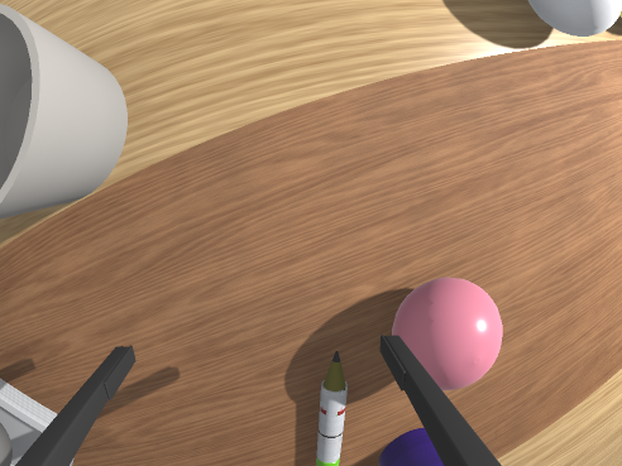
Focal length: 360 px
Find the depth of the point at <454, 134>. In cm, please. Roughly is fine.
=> 18
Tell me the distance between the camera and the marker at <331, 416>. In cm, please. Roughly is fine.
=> 18
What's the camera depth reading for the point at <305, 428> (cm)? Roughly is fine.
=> 20
